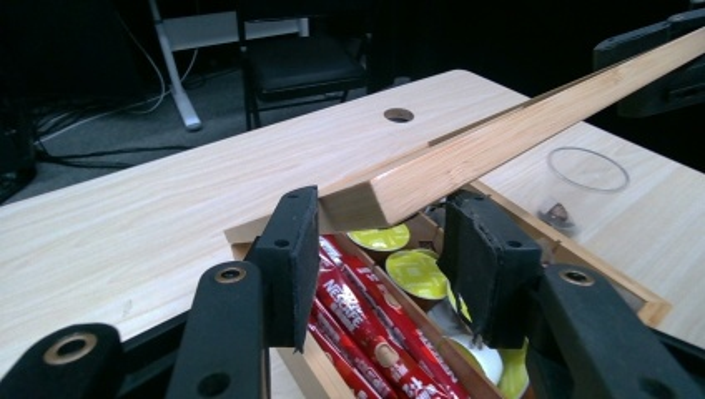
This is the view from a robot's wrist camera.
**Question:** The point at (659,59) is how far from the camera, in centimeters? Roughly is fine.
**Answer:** 18 cm

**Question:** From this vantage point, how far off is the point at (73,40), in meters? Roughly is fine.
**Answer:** 1.49 m

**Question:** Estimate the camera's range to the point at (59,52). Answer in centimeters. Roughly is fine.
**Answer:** 154 cm

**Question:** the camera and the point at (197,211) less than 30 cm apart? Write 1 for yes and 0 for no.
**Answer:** 0

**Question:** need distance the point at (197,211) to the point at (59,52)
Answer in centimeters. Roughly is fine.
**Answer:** 169 cm

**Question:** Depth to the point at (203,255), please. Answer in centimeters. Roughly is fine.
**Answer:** 37 cm

